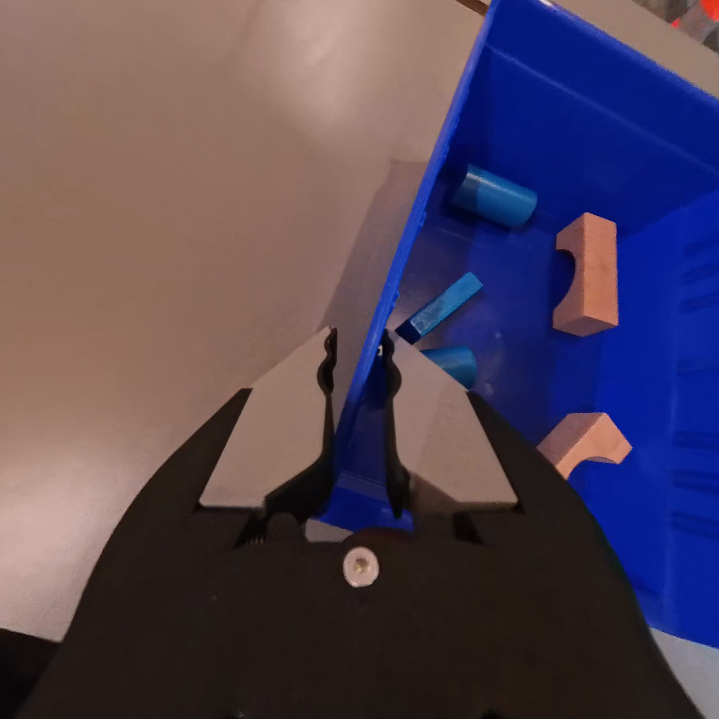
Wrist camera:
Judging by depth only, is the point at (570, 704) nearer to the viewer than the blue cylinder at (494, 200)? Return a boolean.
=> true
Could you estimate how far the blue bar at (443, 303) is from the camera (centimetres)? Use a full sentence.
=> Relative to the camera, the blue bar at (443, 303) sits at a depth of 20.4 cm.
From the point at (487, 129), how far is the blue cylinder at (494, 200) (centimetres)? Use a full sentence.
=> The Euclidean distance from the point at (487, 129) to the blue cylinder at (494, 200) measures 4.9 cm.
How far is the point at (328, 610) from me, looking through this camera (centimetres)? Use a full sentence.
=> The point at (328, 610) lies at roughly 4.5 cm from the camera.
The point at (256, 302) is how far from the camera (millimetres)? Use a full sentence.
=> The point at (256, 302) lies at roughly 201 mm from the camera.
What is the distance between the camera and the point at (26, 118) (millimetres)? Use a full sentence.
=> Looking through the camera, the point at (26, 118) is about 195 mm away.
